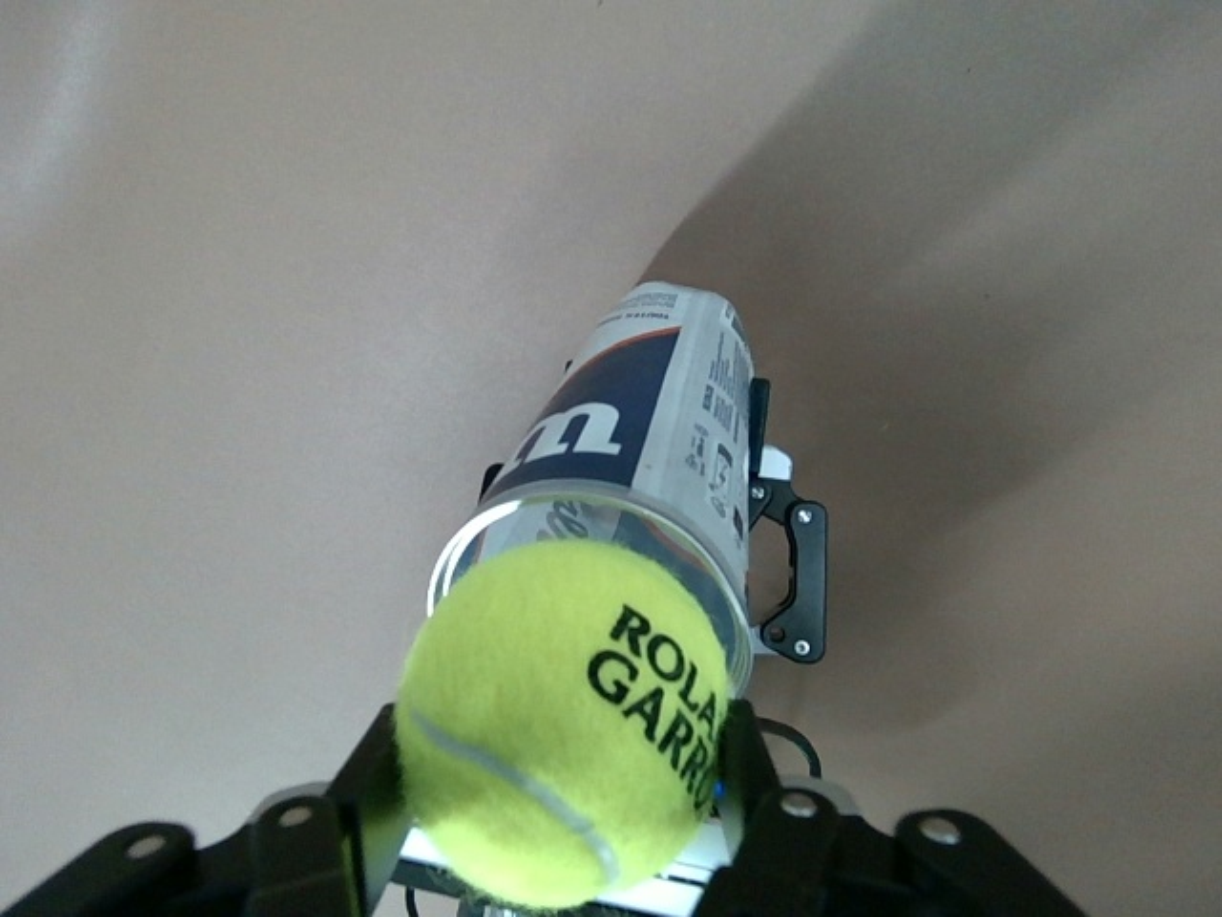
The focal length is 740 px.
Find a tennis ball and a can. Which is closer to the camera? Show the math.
Tennis ball: at (562, 705), depth ≈ 12.6 cm
Can: at (634, 459), depth ≈ 17.6 cm
Depths: 12.6 < 17.6
Closer to the camera: tennis ball
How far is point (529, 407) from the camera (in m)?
0.391
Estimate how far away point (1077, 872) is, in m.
0.505
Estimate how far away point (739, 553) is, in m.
0.183
